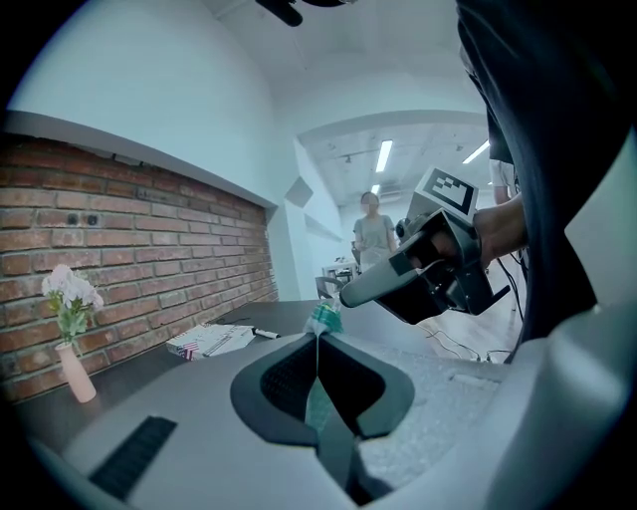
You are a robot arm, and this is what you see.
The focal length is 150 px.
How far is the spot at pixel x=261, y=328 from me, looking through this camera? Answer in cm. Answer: ~49.9cm
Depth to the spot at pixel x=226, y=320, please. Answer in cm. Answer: ~59.8cm
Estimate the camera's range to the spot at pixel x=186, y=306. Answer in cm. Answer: ~49.6cm
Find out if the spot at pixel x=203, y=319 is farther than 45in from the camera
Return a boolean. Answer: False
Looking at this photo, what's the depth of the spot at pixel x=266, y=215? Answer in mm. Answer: ~1202mm
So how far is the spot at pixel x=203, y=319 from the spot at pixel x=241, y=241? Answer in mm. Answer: ~511mm
